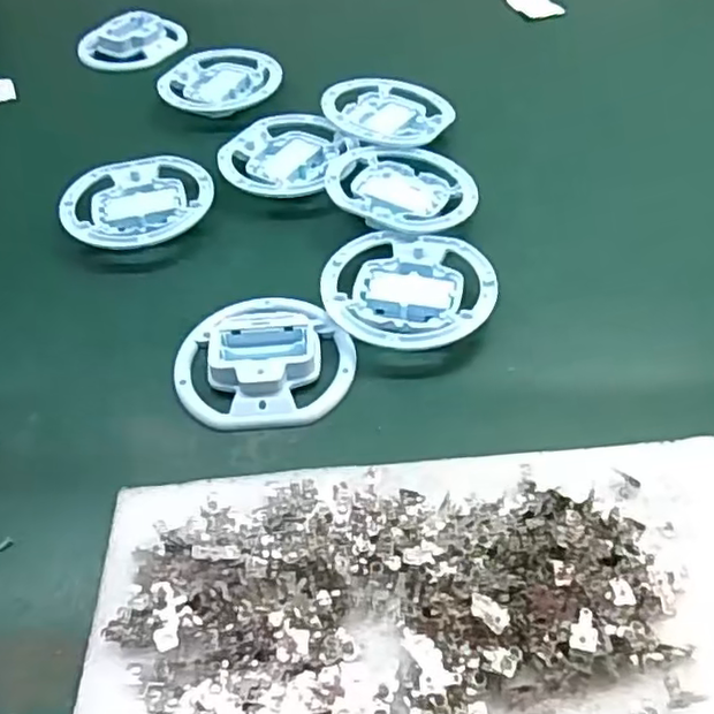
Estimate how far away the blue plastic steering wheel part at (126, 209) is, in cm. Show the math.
Opposite edges: (58, 217), (214, 191)
Actual size ≈ 11.4 cm
Apparent size = sqrt((214 - 58)^2 + (217 - 191)^2) = 158 px
Focal length ≈ 720 px
Distance from the camera = focal length * actual size / apparent size = 720 * 11.4 / 158 = 51.9 cm
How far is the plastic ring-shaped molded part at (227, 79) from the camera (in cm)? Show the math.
Opposite edges: (156, 88), (283, 77)
Actual size ≈ 11.3 cm
Apparent size = sqrt((283 - 156)^2 + (88 - 77)^2) = 127 px
Distance from the camera = focal length * actual size / apparent size = 720 * 11.3 / 127 = 64.1 cm
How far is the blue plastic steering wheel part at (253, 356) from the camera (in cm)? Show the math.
Opposite edges: (173, 364), (356, 364)
Actual size ≈ 10.7 cm
Apparent size = 356 - 173 = 183 px
Distance from the camera = focal length * actual size / apparent size = 720 * 10.7 / 183 = 42.1 cm
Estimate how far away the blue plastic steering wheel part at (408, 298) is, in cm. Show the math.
Opposite edges: (319, 284), (498, 298)
Actual size ≈ 11.2 cm
Apparent size = sqrt((498 - 319)^2 + (298 - 284)^2) = 180 px
Distance from the camera = focal length * actual size / apparent size = 720 * 11.2 / 180 = 44.8 cm
